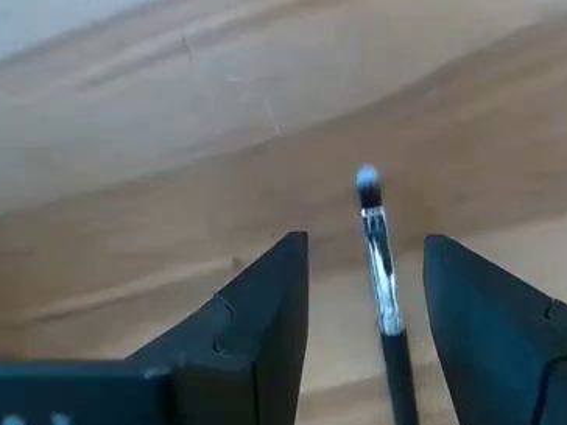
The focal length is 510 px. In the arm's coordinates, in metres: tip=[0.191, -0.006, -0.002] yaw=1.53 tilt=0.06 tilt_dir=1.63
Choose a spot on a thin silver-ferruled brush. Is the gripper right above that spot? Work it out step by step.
Thin silver-ferruled brush: at (380, 276)
Where the gripper would land: (372, 254)
Offset right in the image ≈ 0.002 m
Offset up in the image ≈ -0.006 m
Image right, in the arm's axes = (cos(yaw), sin(yaw)) = (cos(1.53), sin(1.53)) = (0.041, 0.999)
Image up, in the arm's axes = (-sin(yaw), cos(yaw)) = (-0.999, 0.041)
Move = offset right · image right + offset up · image up = 0.002 · (0.041, 0.999) + (-0.006) · (-0.999, 0.041) = (0.006, 0.002) m
New position = tip + move = (0.191, -0.006) + (0.006, 0.002) = (0.197, -0.004) m
Length of the move = √(0.006² + 0.002²) = 0.006 m
Lined up (within 0.02 m)? 0.006 < 0.02, so yes
